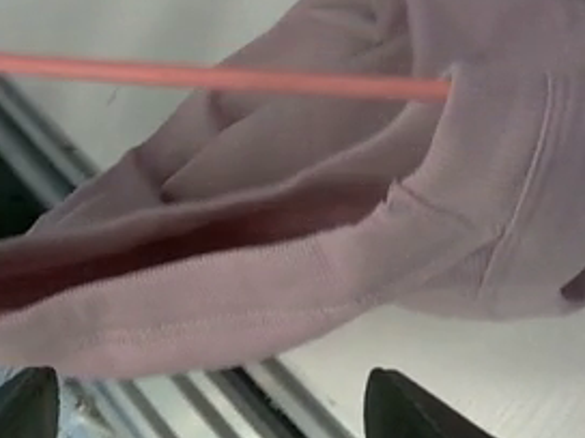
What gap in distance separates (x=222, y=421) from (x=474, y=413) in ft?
0.449

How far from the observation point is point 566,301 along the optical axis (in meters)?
0.307

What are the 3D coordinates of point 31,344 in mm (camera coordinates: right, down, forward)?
(-80, 38, 250)

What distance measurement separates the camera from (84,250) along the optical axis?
261 mm

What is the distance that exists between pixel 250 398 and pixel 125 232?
180 mm

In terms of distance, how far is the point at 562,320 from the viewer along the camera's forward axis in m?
0.326

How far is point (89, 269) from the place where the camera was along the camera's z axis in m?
0.263

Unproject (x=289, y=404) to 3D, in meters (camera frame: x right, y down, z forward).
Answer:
(-0.002, 0.090, 0.401)

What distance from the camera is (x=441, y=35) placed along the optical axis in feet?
1.085

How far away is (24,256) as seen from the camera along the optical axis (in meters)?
0.261

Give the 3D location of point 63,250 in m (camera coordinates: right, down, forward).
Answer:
(-0.072, 0.010, 0.261)

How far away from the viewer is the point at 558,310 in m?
0.319

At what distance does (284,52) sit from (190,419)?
0.633 ft

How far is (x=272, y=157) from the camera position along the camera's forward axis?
1.257 feet

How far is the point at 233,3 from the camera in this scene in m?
0.463
